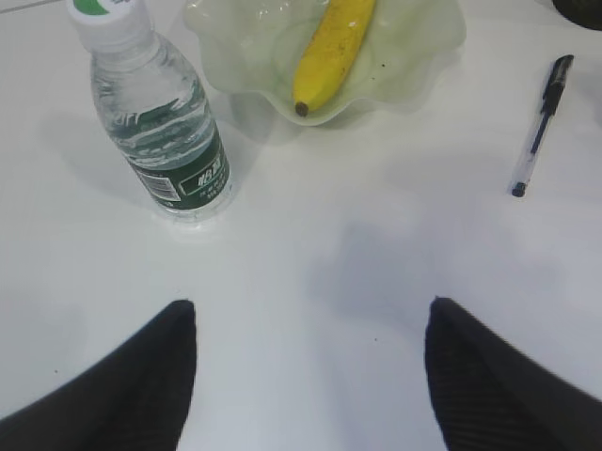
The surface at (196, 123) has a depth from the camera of 0.257 meters.
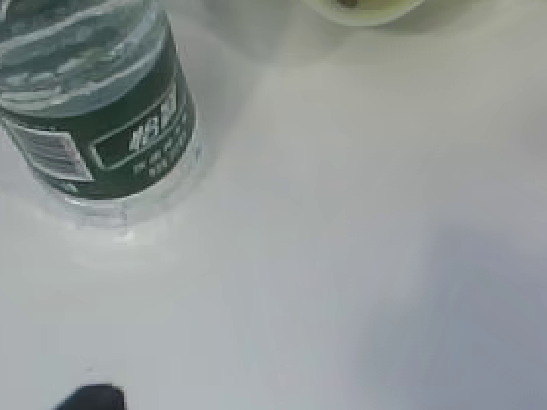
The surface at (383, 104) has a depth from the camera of 0.364 meters.
